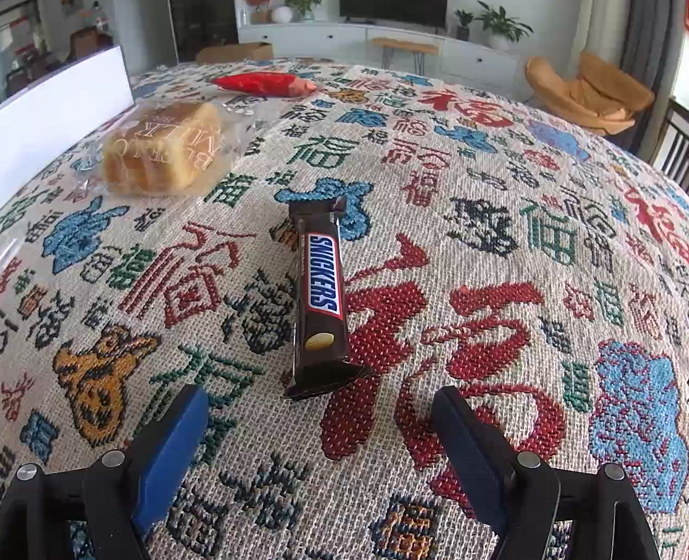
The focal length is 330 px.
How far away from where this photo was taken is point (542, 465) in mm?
63

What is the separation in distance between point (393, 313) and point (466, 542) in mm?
99

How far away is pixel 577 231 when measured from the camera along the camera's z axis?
183 millimetres

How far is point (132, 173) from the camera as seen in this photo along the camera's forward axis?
174 millimetres

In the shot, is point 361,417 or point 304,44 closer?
point 361,417

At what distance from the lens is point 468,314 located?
0.145 m

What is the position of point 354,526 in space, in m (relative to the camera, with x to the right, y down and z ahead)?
(0.005, 0.077, 0.084)

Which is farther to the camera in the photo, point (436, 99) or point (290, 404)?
point (436, 99)

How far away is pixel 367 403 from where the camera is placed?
11.5cm

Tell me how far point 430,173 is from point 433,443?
163 millimetres

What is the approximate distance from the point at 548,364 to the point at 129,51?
4.825m

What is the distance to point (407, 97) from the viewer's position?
0.349m

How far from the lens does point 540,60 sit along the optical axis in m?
1.359

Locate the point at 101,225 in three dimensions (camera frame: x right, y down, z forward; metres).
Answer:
(-0.162, -0.040, 0.179)

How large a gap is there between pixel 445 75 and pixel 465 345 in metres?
2.666

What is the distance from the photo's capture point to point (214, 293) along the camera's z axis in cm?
14.3

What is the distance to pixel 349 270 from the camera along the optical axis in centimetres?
15.8

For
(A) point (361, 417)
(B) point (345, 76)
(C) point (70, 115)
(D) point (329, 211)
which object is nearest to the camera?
(A) point (361, 417)

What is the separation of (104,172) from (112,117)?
261 millimetres

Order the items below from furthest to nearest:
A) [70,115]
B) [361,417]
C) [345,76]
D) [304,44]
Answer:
[304,44], [345,76], [70,115], [361,417]

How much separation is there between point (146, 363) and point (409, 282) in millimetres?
122

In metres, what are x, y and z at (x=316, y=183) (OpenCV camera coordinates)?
(-0.017, -0.062, 0.208)

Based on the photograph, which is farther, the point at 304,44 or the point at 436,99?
the point at 304,44
